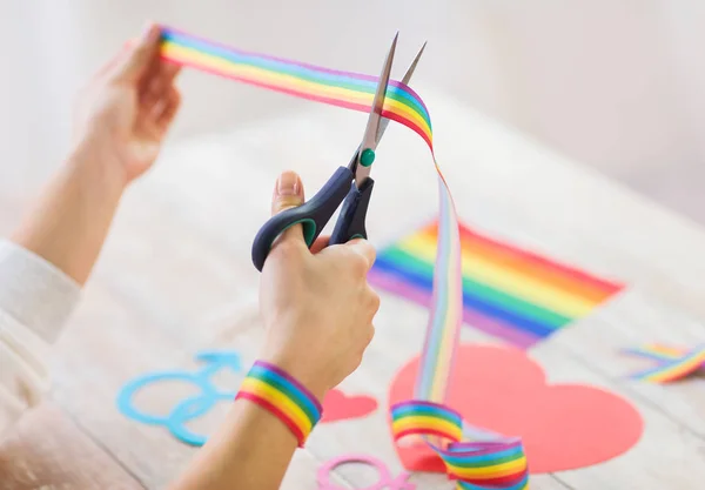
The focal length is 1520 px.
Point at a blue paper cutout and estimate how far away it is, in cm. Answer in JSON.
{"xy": [185, 404], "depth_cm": 130.2}
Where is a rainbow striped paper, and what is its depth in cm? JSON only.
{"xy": [496, 284], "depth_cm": 147.3}
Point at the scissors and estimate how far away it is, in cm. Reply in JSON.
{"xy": [340, 183], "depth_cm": 112.2}
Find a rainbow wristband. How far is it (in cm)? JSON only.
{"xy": [282, 398], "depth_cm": 106.9}
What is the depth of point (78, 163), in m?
1.37
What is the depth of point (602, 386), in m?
1.31
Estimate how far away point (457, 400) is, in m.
1.30
